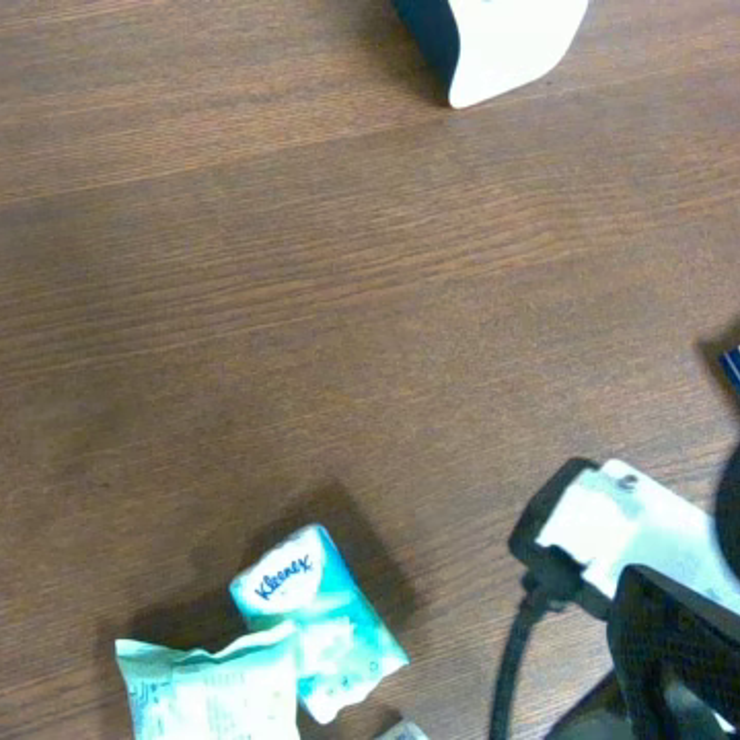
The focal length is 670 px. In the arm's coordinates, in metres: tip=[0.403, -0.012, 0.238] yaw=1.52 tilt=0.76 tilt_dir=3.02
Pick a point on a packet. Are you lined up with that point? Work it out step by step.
Packet: pixel (294, 588)
Going straight down, the gripper lands at: (246, 585)
Error right in the image ≈ 0.022 m
Error up in the image ≈ -0.001 m
Image right, in the arm's axes = (cos(yaw), sin(yaw)) = (cos(1.52), sin(1.52)) = (0.051, 0.999)
Image up, in the arm's axes = (-sin(yaw), cos(yaw)) = (-0.999, 0.051)
Move = error right * image right + error up * image up = 0.022 * (0.051, 0.999) + (-0.001) * (-0.999, 0.051) = (0.002, 0.022) m
Goal = tip + move = (0.403, -0.012) + (0.002, 0.022) = (0.405, 0.010) m
Length of the move = sqrt(0.002^2 + 0.022^2) = 0.022 m
Lined up (within 0.02 m)? 0.022 >= 0.02, so no
